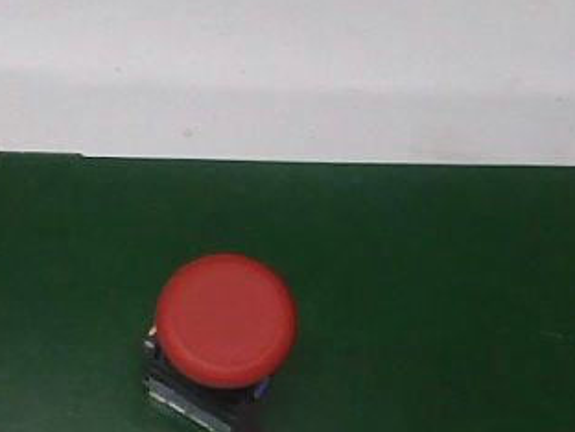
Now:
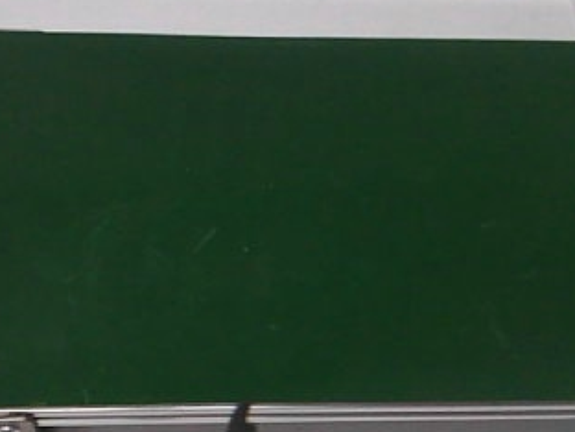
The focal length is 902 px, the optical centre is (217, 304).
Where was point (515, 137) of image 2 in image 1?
[564, 270]
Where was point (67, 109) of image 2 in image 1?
[104, 238]
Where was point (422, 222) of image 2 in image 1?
[468, 363]
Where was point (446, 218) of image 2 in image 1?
[493, 359]
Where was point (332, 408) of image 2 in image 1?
out of view
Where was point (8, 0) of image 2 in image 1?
[40, 92]
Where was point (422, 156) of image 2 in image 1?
[468, 290]
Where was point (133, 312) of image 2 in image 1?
out of view
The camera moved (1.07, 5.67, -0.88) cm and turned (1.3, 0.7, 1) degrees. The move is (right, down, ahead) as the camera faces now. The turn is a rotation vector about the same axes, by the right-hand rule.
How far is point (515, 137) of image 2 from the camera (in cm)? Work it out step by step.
In image 1: (564, 270)
Lens distortion: small
With the camera's turn undone = (564, 270) rotated by (-1.3, -0.7, -1) degrees = (551, 285)
Parallax in y = 285 - 137 = 148 px
Pixels from centre = 285 - 304 = -19 px
Depth = (focal length * move down - pixels from centre * move ahead) / parallax = (902 * 5.67 - (-19) * (-0.88)) / 148 = (5114.34 - 16.72) / 148 = 5097.62 / 148 = 34.4 cm
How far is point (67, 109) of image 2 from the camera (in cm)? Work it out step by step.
In image 1: (104, 238)
Lens distortion: small
With the camera's turn undone = (104, 238) rotated by (-1.3, -0.7, -1) degrees = (92, 261)
Parallax in y = 261 - 109 = 152 px
Pixels from centre = 261 - 304 = -43 px
Depth = (focal length * move down - pixels from centre * move ahead) / parallax = (902 * 5.67 - (-43) * (-0.88)) / 152 = (5114.34 - 37.84) / 152 = 5076.5 / 152 = 33.4 cm
